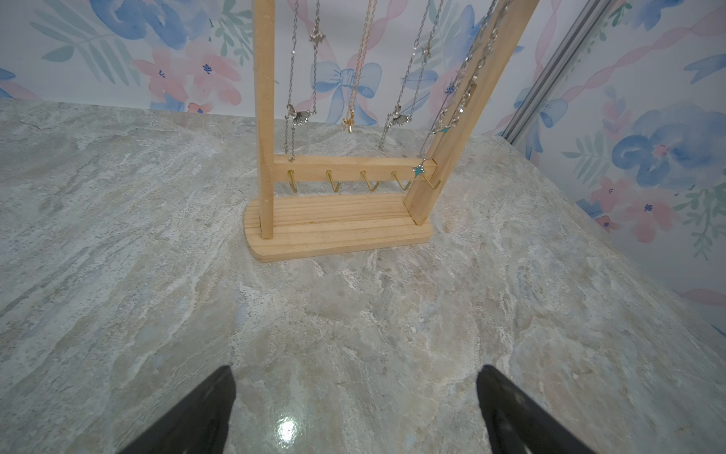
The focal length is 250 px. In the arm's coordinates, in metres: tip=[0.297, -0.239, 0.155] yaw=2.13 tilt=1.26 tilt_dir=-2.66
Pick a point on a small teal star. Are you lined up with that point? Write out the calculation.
Small teal star: at (419, 170)
Where the gripper would land if it went straight down: (314, 438)
Error right in the picture ≈ 0.089 m
Error up in the picture ≈ 0.235 m
Picture right, in the arm's axes = (cos(yaw), sin(yaw)) = (cos(2.13), sin(2.13)) = (-0.531, 0.848)
Picture up, in the arm's axes = (-sin(yaw), cos(yaw)) = (-0.848, -0.531)
Move = error right · picture right + error up · picture up = 0.089 · (-0.531, 0.848) + 0.235 · (-0.848, -0.531) = (-0.247, -0.049) m
New position = tip + move = (0.297, -0.239) + (-0.247, -0.049) = (0.050, -0.288) m
Length of the move = √((-0.247)² + (-0.049)²) = 0.252 m
Lined up (within 0.02 m)? 0.252 ≥ 0.02, so no
